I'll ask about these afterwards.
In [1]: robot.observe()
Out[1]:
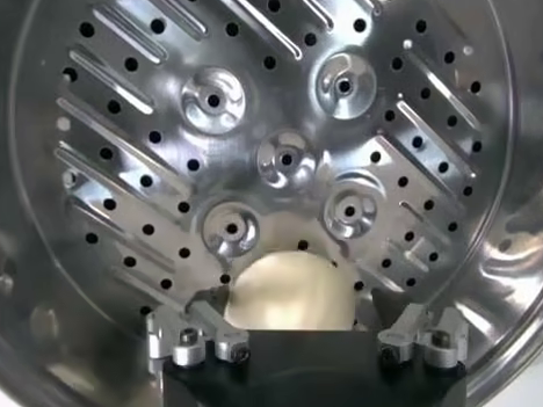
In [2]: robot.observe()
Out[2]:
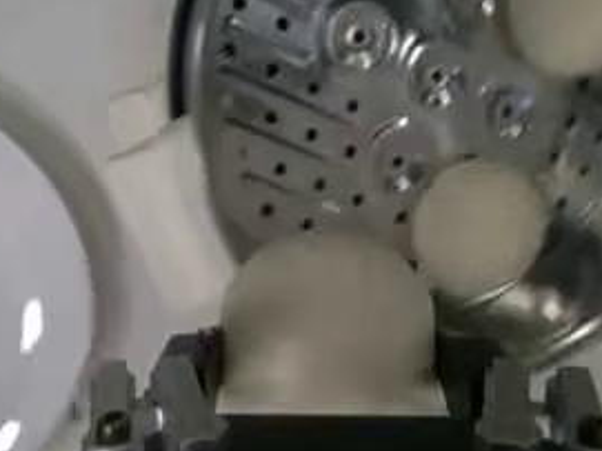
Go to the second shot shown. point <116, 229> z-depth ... 51.4cm
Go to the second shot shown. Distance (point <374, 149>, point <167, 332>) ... 23.4cm
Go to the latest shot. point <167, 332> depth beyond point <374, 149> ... 14.4cm
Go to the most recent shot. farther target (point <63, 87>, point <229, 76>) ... point <63, 87>
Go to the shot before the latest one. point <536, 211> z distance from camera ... 20.8cm
